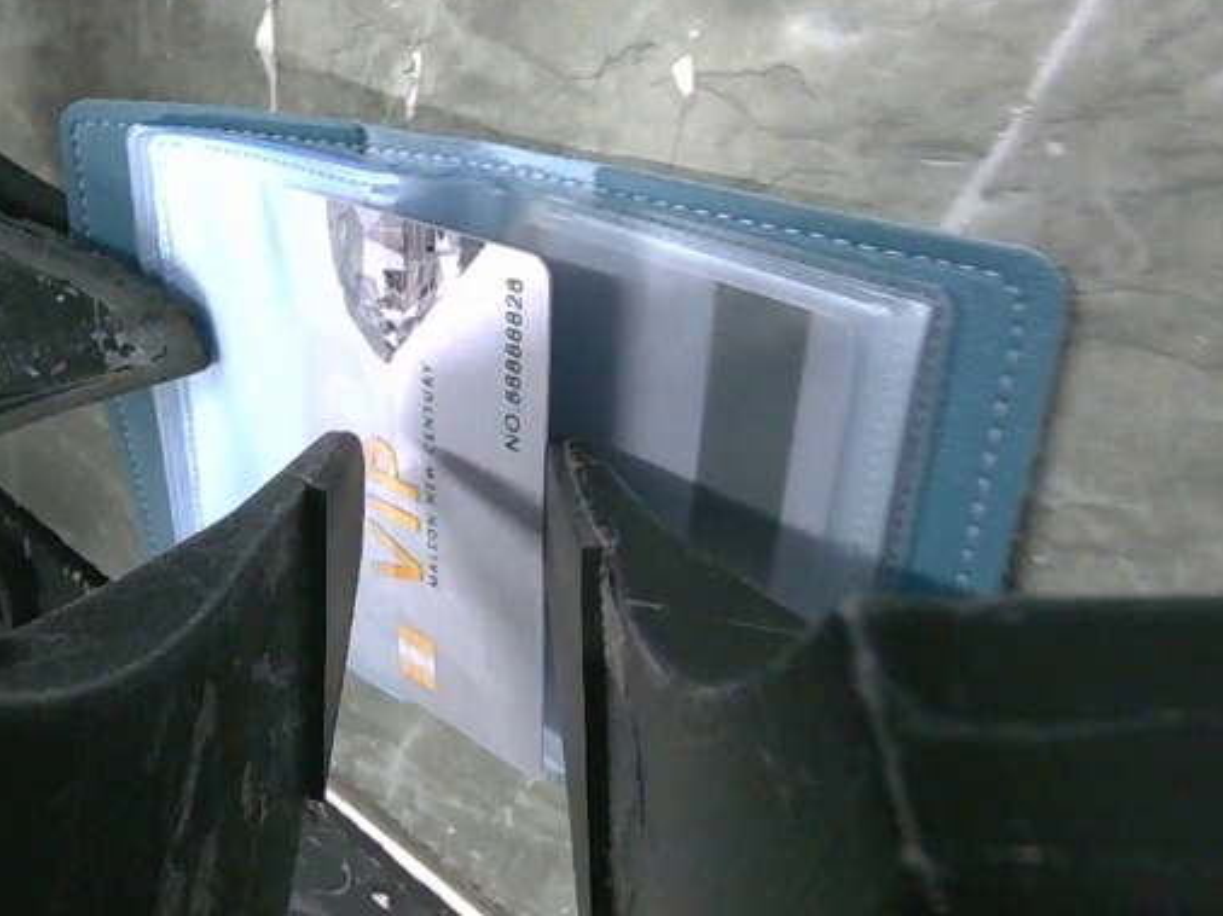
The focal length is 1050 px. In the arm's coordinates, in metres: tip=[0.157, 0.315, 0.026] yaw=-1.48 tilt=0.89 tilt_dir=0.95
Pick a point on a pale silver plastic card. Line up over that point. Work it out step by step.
Pale silver plastic card: at (448, 484)
Spot straight below the gripper: (478, 451)
Error right in the image ≈ -0.007 m
Error up in the image ≈ -0.007 m
Image right, in the arm's axes = (cos(yaw), sin(yaw)) = (cos(-1.48), sin(-1.48)) = (0.091, -0.996)
Image up, in the arm's axes = (-sin(yaw), cos(yaw)) = (0.996, 0.091)
Move = error right · image right + error up · image up = -0.007 · (0.091, -0.996) + (-0.007) · (0.996, 0.091) = (-0.008, 0.006) m
Target = tip + move = (0.157, 0.315) + (-0.008, 0.006) = (0.149, 0.321) m
Length of the move = √((-0.008)² + 0.006²) = 0.010 m
Lined up already (within 0.02 m)? 0.010 < 0.02, so yes
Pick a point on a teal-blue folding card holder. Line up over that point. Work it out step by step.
Teal-blue folding card holder: at (977, 385)
Spot straight below the gripper: (478, 451)
Error right in the image ≈ 0.063 m
Error up in the image ≈ 0.024 m
Image right, in the arm's axes = (cos(yaw), sin(yaw)) = (cos(-1.48), sin(-1.48)) = (0.091, -0.996)
Image up, in the arm's axes = (-sin(yaw), cos(yaw)) = (0.996, 0.091)
Move = error right · image right + error up · image up = 0.063 · (0.091, -0.996) + 0.024 · (0.996, 0.091) = (0.030, -0.061) m
Target = tip + move = (0.157, 0.315) + (0.030, -0.061) = (0.187, 0.254) m
Length of the move = √(0.030² + (-0.061)²) = 0.068 m
Lined up already (within 0.02 m)? 0.068 ≥ 0.02, so no
